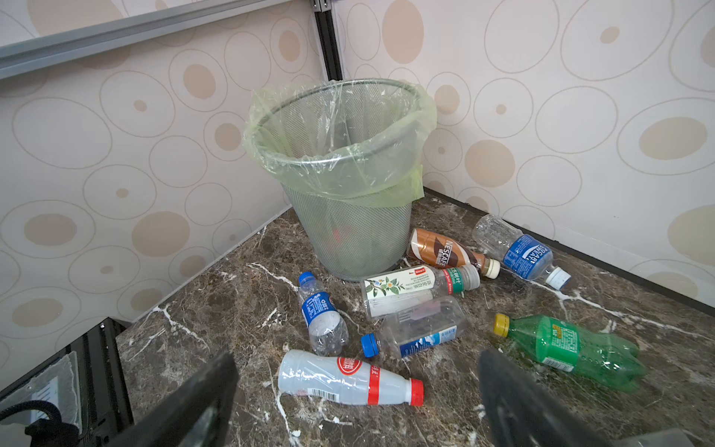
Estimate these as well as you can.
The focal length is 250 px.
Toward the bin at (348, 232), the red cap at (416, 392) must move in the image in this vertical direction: up.
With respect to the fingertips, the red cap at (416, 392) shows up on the right side of the frame.
